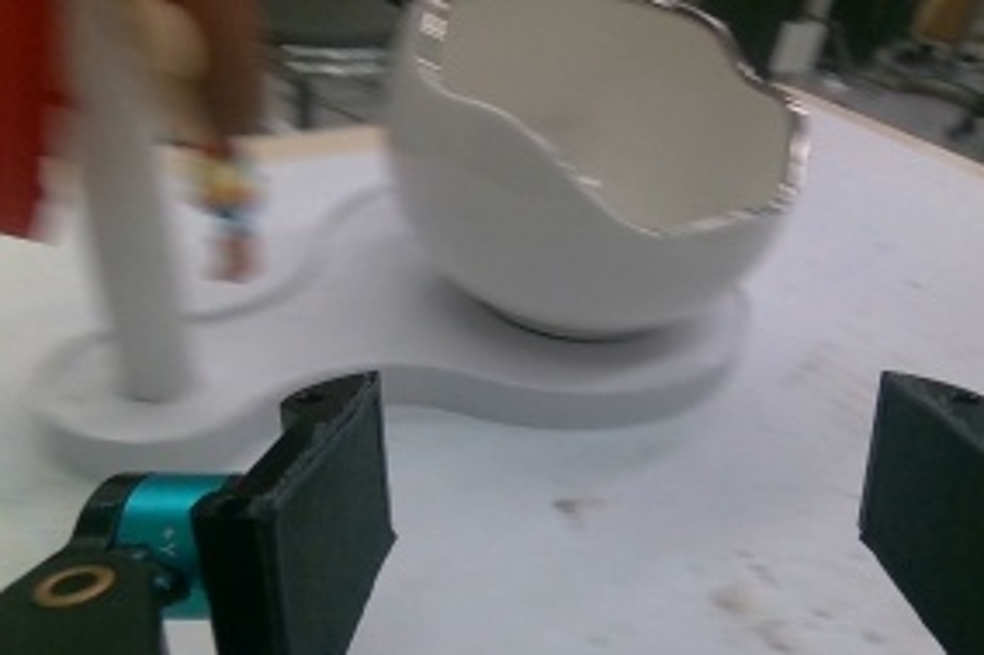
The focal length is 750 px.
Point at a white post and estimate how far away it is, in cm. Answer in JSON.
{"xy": [136, 258], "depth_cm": 17.6}
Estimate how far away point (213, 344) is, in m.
0.223
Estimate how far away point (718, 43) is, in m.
0.267
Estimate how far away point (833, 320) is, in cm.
34.2
